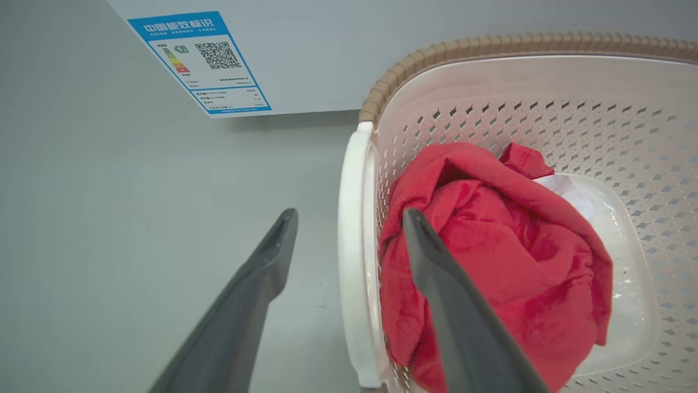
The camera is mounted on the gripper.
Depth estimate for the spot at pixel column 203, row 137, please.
It's about 0.332 m away.
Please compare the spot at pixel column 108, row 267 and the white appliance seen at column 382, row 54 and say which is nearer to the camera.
Should be the white appliance seen at column 382, row 54.
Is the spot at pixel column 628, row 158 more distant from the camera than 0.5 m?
No
